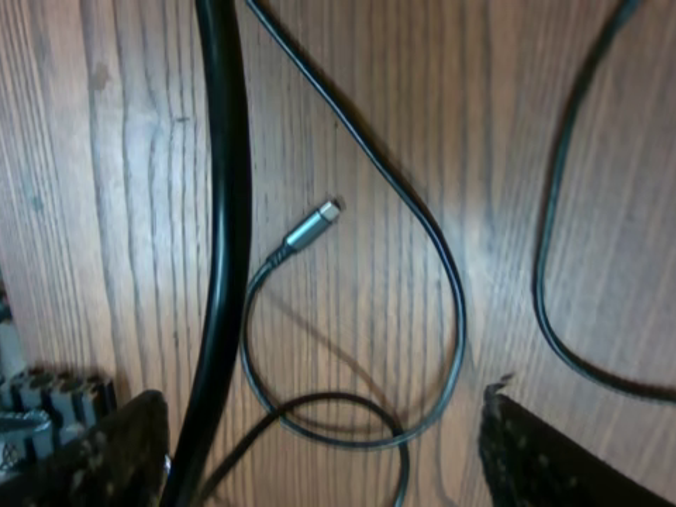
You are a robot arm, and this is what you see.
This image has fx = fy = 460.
The spot at pixel (535, 171) or the spot at pixel (217, 454): which one is farther away from the camera? Return JSON.
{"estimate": "spot at pixel (217, 454)"}

As seen in the photo, which lies farther from the camera: the spot at pixel (414, 62) or the spot at pixel (6, 390)? Return JSON.
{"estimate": "spot at pixel (6, 390)"}

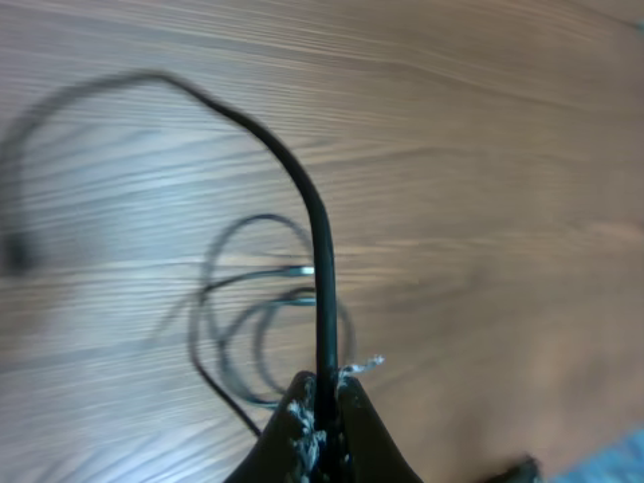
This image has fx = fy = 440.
The spot at pixel (65, 73) or the spot at pixel (197, 144): which one is farther away from the camera? Return JSON.
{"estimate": "spot at pixel (197, 144)"}

As seen in the photo, which lies farther from the camera: the spot at pixel (607, 328) or the spot at pixel (75, 197)? Return JSON.
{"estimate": "spot at pixel (607, 328)"}

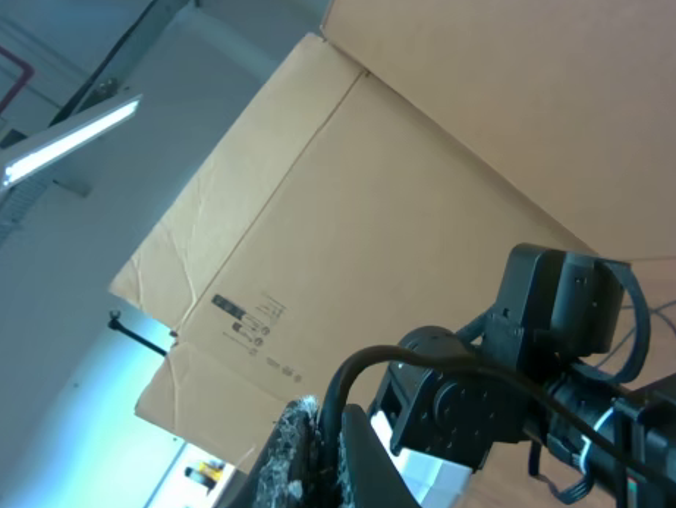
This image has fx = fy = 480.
The spot at pixel (217, 196) or the spot at pixel (643, 66): which one is farther away from the camera? Return JSON.
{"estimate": "spot at pixel (217, 196)"}

As seen in the photo, which lies farther from the camera: the spot at pixel (515, 146) or the spot at pixel (52, 81)? Return JSON.
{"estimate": "spot at pixel (52, 81)"}

